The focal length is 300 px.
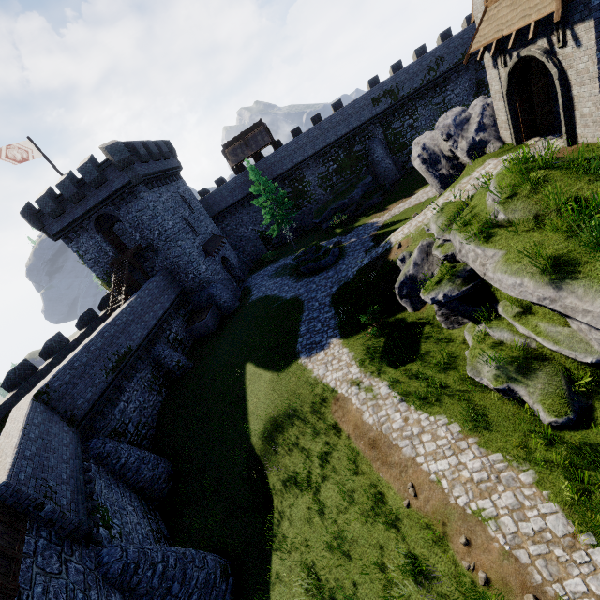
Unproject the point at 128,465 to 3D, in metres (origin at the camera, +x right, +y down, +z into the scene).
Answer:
(-9.32, 9.01, 16.34)

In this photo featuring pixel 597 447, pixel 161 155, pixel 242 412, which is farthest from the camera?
pixel 161 155

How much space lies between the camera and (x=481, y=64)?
33.0 m

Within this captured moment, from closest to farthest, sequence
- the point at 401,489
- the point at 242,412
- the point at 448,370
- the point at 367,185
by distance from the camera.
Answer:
the point at 401,489, the point at 448,370, the point at 242,412, the point at 367,185

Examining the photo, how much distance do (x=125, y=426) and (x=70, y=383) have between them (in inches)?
169

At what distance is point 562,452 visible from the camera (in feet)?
25.7

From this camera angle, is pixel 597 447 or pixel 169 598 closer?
pixel 597 447

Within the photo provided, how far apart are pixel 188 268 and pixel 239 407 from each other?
16.5 m

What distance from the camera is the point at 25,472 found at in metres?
9.15

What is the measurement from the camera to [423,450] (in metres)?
9.77

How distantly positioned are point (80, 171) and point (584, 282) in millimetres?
31430

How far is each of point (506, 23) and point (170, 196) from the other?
27.5 meters

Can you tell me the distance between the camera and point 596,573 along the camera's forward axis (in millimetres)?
6070

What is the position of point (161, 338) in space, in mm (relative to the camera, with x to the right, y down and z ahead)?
(-11487, 3232, 24922)

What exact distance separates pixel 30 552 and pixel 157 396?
1481cm

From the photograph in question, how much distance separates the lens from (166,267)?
29.1 meters

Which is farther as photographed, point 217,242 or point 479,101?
point 217,242

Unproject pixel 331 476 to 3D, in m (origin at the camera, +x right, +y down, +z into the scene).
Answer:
(1.25, 7.03, 11.94)

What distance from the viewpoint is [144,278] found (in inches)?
1172

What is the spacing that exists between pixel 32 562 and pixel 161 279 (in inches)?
895

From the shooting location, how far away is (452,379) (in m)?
11.2

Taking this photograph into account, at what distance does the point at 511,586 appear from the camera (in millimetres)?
6676

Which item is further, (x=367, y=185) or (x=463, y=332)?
(x=367, y=185)
